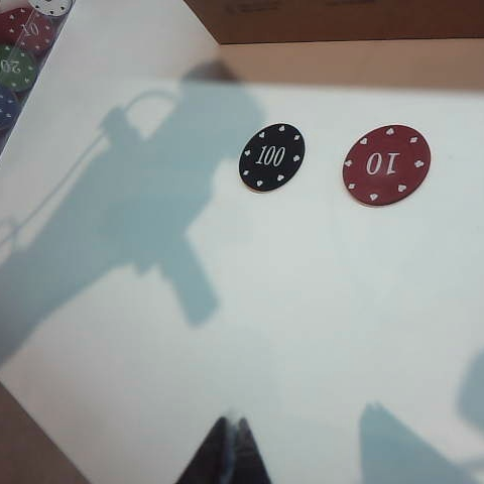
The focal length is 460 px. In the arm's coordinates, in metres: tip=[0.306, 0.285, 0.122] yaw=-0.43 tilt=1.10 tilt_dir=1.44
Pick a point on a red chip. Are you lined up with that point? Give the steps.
Red chip: at (386, 163)
Going straight down, the gripper lands at: (375, 445)
Error right in the image ≈ 0.017 m
Error up in the image ≈ 0.112 m
Image right, in the arm's axes = (cos(yaw), sin(yaw)) = (cos(-0.43), sin(-0.43)) = (0.909, -0.417)
Image up, in the arm's axes = (-sin(yaw), cos(yaw)) = (0.417, 0.909)
Move = error right × image right + error up × image up = 0.017 × (0.909, -0.417) + 0.112 × (0.417, 0.909) = (0.062, 0.095) m
New position = tip + move = (0.306, 0.285) + (0.062, 0.095) = (0.368, 0.380) m
Distance to move = √(0.062² + 0.095²) = 0.113 m
Lined up (within 0.02 m)? 0.113 ≥ 0.02, so no
